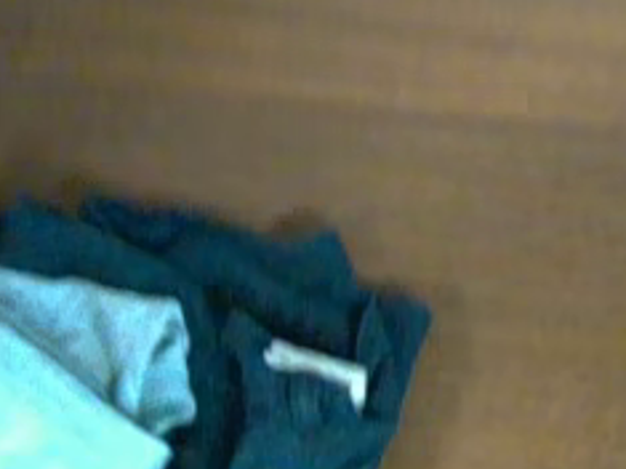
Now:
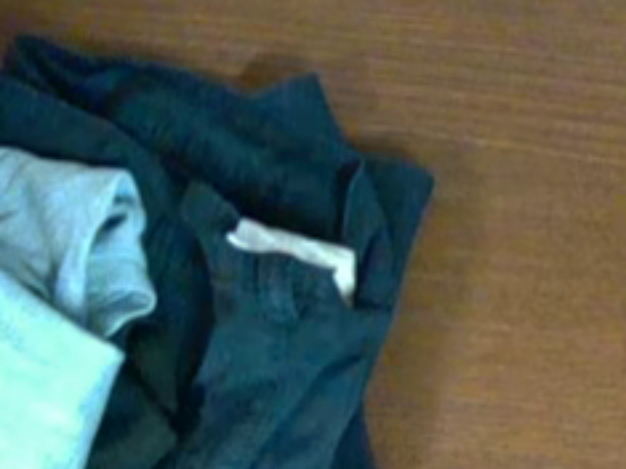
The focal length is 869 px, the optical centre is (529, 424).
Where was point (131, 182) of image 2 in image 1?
[179, 309]
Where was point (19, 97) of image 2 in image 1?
[90, 239]
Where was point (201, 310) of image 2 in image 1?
[232, 419]
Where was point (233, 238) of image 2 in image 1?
[267, 354]
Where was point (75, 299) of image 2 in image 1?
[133, 403]
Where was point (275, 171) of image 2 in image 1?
[300, 304]
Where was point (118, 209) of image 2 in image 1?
[169, 330]
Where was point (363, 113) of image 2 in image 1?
[374, 259]
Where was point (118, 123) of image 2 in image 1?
[170, 262]
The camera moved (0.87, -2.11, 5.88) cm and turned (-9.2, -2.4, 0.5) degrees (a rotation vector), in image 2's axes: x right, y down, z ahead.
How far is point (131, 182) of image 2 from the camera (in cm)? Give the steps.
Match in image 1: (179, 309)
Lens distortion: small
With the camera's turn undone = (179, 309) rotated by (9.2, 2.4, -0.5) degrees = (208, 169)
Shift in x = 208 - 131 = 77 px
Pixels from centre = 208 - 529 = -321 px
Depth = (focal length * move right - pixels from centre * move ahead) / shift = (869 * 0.87 - (-321) * 5.88) / 77 = (756.03 - (-1887.48)) / 77 = 2643.51 / 77 = 34.3 cm
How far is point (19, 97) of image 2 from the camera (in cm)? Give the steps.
Match in image 1: (90, 239)
Lens distortion: too large to triangulate
Depth by eye ≈ 32.5 cm
